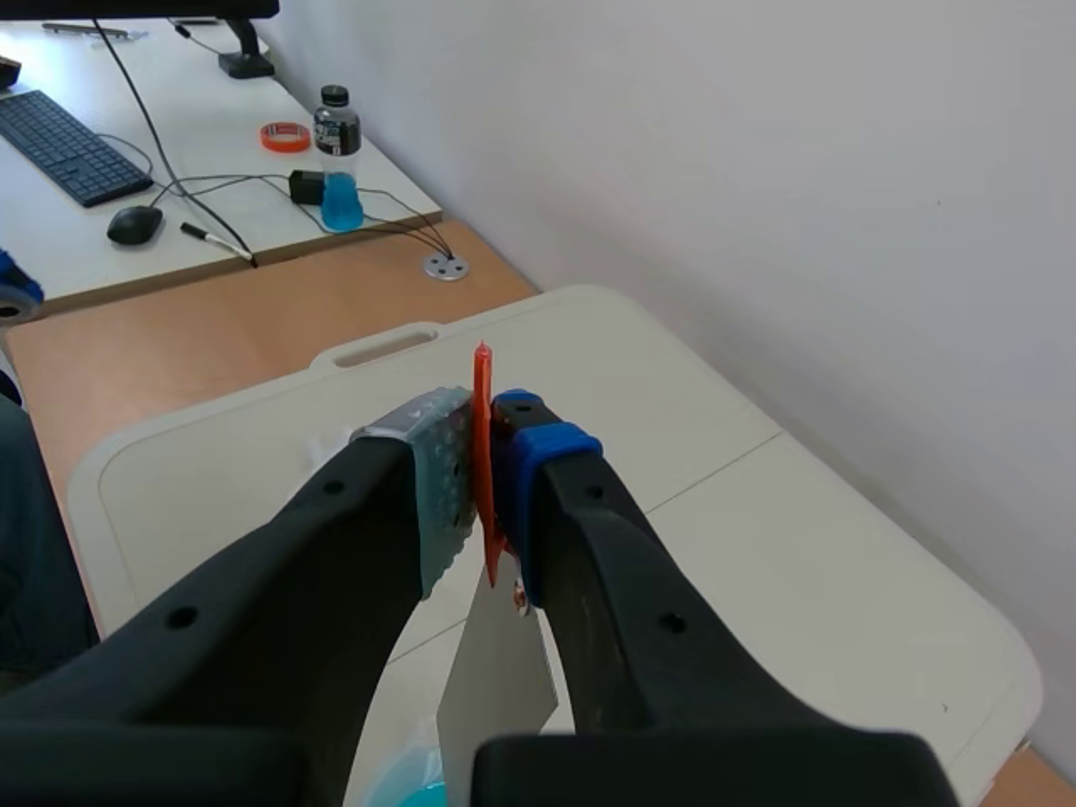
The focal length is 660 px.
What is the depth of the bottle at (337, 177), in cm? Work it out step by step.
Physical span ≈ 22.8 cm
Endpoints: (336, 86), (339, 230)
Span in the image = √((339 - 336)² + (230 - 86)²) = 144 px
Depth = focal length × physical span / span in the image = 660 × 22.8 / 144 = 104.5 cm
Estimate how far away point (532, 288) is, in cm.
109.2
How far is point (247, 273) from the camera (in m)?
1.01
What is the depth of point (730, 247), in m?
0.76
